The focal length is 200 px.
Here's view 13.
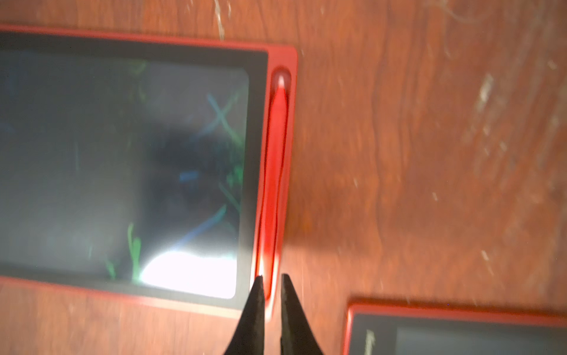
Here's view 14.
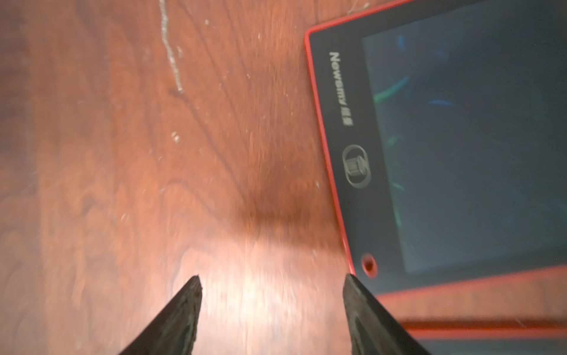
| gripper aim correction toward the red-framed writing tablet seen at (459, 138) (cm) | 9.7 right, 5.8 up |
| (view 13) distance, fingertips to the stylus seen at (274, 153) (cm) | 6.3 |
